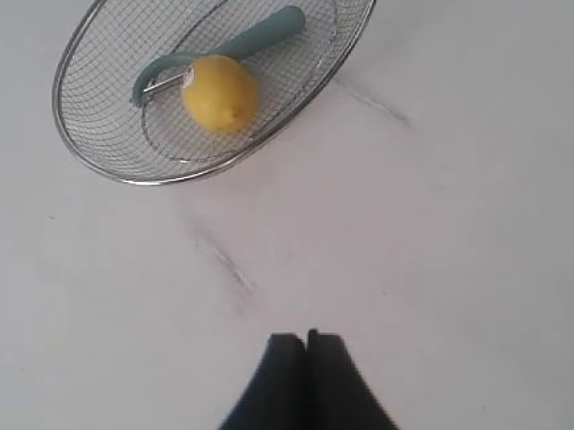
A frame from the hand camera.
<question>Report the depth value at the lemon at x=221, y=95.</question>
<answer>48.2 centimeters</answer>
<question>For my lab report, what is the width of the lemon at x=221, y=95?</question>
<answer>5.7 centimeters</answer>
